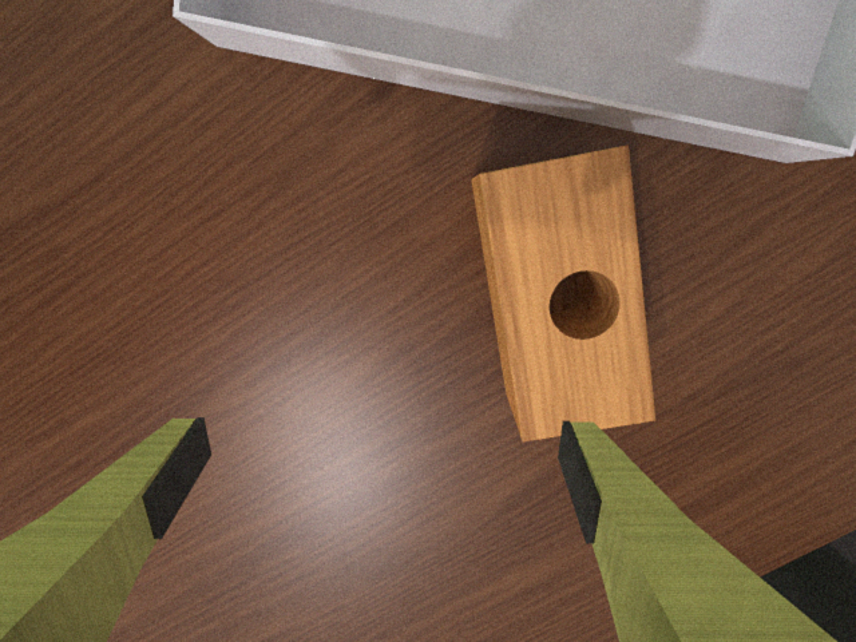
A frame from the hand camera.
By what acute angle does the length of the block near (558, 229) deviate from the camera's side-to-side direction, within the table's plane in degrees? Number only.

79

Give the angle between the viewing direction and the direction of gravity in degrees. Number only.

13

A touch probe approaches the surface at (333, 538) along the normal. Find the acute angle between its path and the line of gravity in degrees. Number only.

0

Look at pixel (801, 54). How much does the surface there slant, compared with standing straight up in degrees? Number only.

90

